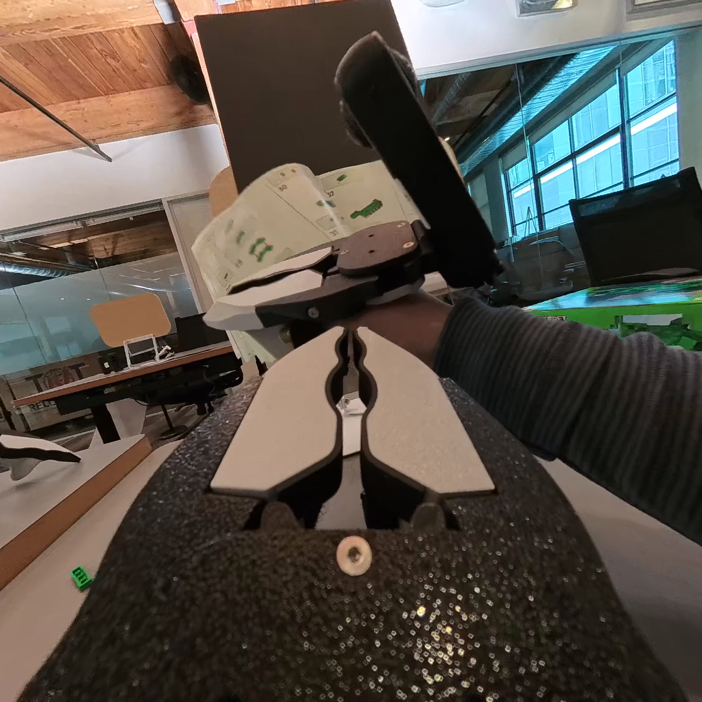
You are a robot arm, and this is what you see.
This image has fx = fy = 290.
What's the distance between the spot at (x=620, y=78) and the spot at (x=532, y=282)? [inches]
113.5 in
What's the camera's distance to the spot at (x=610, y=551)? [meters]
The spot at (x=610, y=551) sits about 0.165 m away.
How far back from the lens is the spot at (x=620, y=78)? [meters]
Around 3.612 m.
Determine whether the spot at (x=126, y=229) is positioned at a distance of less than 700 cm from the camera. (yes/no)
yes
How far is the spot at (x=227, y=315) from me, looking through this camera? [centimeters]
The spot at (x=227, y=315) sits about 18.2 cm away.
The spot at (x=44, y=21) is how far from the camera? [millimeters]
It's roughly 1963 mm from the lens.
